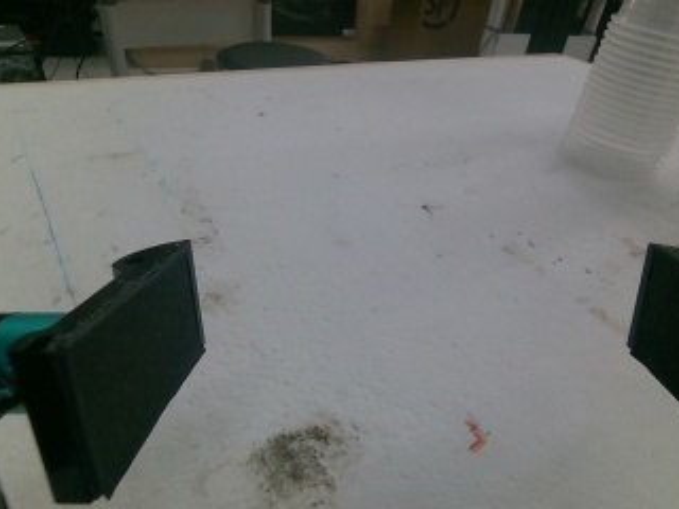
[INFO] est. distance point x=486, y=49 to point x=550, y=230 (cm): 231.5
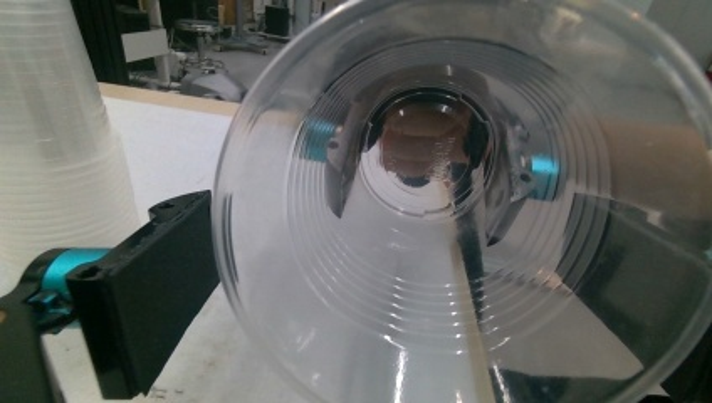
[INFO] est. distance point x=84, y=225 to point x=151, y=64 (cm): 295.1
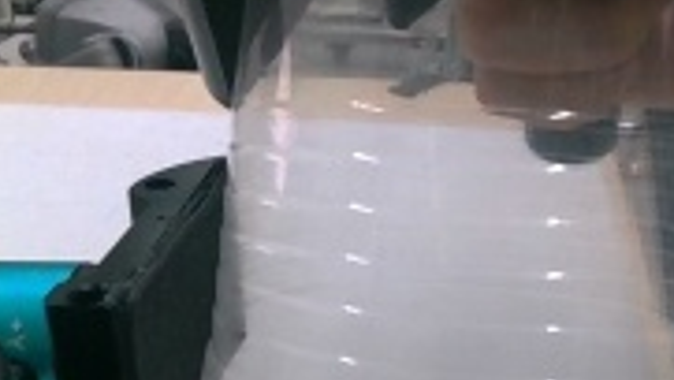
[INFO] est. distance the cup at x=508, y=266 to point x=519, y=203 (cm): 0.6
